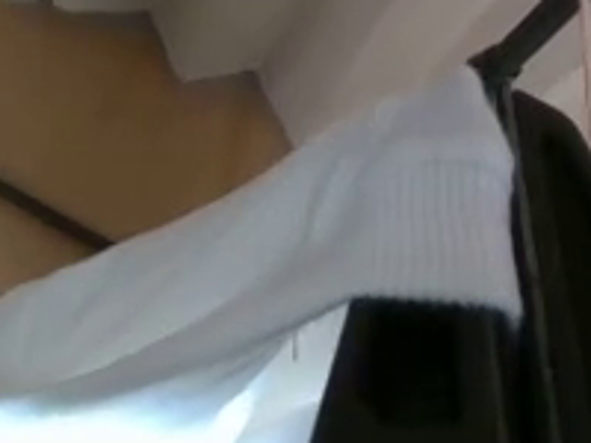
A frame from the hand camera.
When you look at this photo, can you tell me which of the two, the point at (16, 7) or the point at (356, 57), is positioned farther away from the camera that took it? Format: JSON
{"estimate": "point at (16, 7)"}
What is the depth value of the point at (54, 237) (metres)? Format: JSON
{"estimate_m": 1.30}
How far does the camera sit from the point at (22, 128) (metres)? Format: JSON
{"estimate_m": 1.34}
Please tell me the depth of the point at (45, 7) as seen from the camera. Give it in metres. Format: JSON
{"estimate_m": 1.41}
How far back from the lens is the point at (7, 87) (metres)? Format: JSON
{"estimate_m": 1.35}
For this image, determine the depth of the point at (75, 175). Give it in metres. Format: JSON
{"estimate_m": 1.34}
